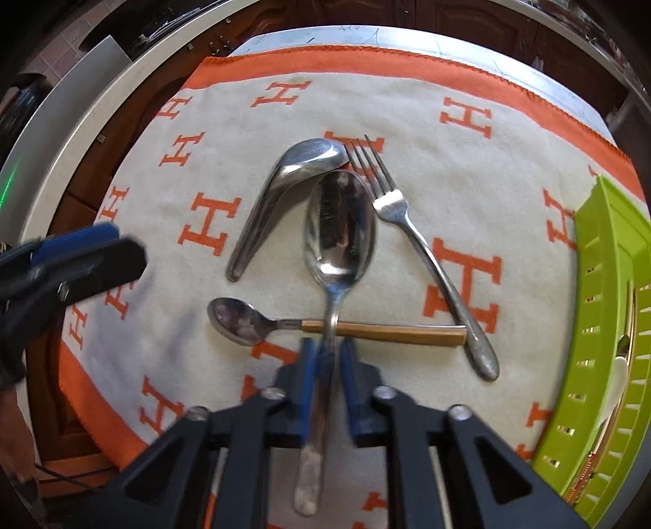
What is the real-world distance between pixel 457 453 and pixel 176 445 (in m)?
0.077

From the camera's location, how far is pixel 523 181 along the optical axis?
0.129 meters

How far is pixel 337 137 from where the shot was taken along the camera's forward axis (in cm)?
16.1

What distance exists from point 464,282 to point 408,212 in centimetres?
5.2

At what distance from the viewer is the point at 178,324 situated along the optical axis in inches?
5.74

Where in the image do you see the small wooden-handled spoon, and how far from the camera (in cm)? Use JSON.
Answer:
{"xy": [244, 322], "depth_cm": 13.1}

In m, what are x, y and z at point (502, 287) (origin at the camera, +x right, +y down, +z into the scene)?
(0.101, 0.004, 0.117)

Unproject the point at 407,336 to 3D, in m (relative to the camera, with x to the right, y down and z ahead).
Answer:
(0.041, 0.028, 0.119)

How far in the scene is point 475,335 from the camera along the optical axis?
0.114 m

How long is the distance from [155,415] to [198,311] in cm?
9.3

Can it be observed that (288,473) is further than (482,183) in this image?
No

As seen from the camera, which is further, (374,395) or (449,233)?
(449,233)

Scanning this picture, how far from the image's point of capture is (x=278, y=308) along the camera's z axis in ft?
0.448

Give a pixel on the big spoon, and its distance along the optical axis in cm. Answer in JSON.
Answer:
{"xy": [340, 220], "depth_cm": 12.0}

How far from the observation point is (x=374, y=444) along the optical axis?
2.57 inches

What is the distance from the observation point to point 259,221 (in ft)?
0.455

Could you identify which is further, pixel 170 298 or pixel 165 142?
pixel 165 142

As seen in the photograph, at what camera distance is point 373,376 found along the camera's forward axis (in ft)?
0.295

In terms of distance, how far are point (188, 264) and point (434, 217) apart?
164 mm
